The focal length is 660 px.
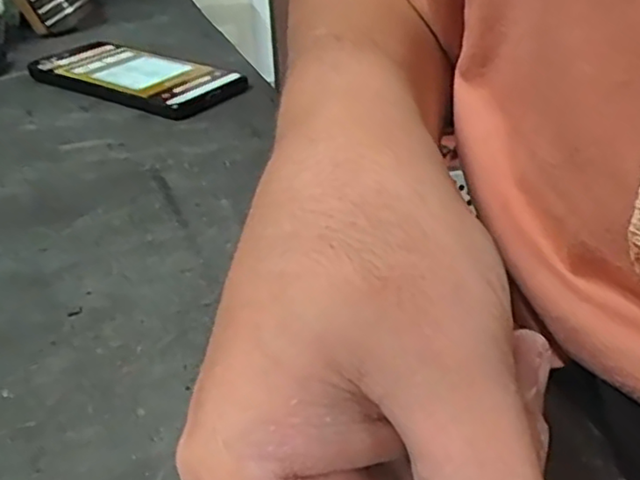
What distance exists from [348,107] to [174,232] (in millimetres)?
163

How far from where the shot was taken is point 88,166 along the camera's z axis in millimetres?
379

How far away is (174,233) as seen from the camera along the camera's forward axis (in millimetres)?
318

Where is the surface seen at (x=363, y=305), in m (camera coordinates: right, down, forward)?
(0.009, 0.013, 0.133)

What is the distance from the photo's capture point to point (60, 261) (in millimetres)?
299

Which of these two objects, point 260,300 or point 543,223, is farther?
point 543,223

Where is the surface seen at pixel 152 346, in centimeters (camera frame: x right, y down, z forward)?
(-6.2, 4.0, 24.7)

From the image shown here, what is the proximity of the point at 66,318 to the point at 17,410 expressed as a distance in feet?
0.16

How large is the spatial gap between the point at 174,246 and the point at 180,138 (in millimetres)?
123

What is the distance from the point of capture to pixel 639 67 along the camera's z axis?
0.591 feet

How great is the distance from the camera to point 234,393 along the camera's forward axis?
13.3 cm

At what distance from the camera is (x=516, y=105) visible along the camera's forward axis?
23.7cm

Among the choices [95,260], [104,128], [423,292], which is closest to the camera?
[423,292]

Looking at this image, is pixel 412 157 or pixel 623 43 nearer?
pixel 412 157

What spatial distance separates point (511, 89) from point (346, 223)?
4.88 inches

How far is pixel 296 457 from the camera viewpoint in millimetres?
127

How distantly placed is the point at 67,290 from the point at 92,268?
1.8 cm

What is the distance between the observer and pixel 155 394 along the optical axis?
227 millimetres

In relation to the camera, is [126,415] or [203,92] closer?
[126,415]

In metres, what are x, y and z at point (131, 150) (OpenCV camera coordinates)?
(-0.114, -0.054, 0.399)

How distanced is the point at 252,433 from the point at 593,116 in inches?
5.39

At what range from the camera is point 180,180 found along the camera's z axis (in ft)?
1.20

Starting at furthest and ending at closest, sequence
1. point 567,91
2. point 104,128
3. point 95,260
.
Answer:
point 104,128 → point 95,260 → point 567,91
